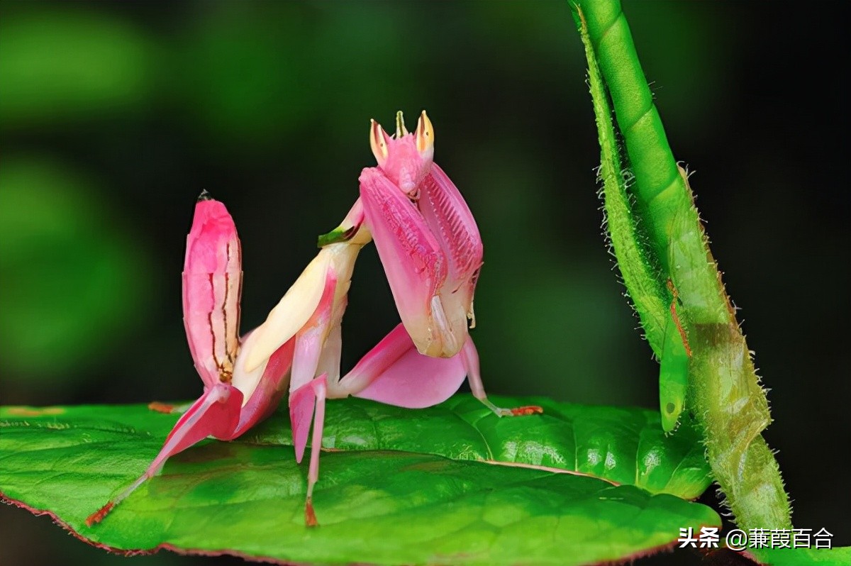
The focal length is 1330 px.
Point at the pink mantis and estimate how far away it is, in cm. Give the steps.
Location: (318, 309)
Edge pixels: (86, 520), (468, 213)
Size in pixels = sqrt((468 - 86)^2 + (520 - 213)^2) = 490 px
Real size ≈ 4.6 cm
Depth = focal length * real size / size in pixels = 1330 * 4.6 / 490 = 12.5 cm
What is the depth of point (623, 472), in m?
0.125
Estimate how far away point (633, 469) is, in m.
0.126
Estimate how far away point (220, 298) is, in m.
0.128
